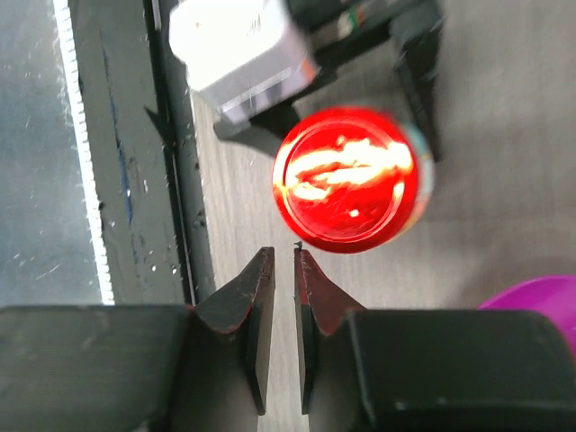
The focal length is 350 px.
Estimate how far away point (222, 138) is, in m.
0.190
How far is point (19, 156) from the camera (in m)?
0.451
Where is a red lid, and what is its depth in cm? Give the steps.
Pixel: (345, 173)
Endpoints: (345, 107), (345, 252)
Apparent size = 252 − 107 = 145 px
Actual size ≈ 5.9 cm
Distance = focal length × actual size / apparent size = 350 × 5.9 / 145 = 14.2 cm
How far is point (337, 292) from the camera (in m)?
0.096
